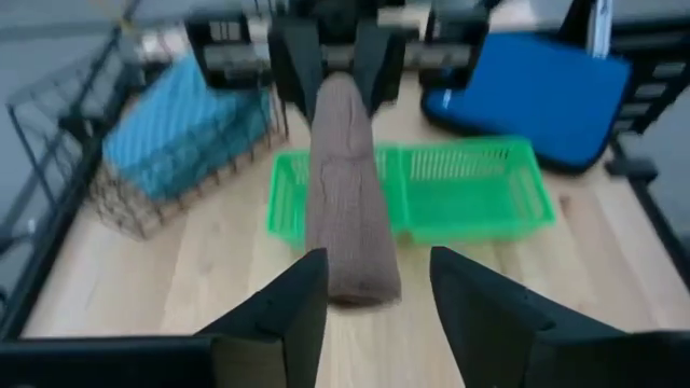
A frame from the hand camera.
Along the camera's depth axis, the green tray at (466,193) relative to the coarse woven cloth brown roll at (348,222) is farther.
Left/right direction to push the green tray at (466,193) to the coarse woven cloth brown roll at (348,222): left.
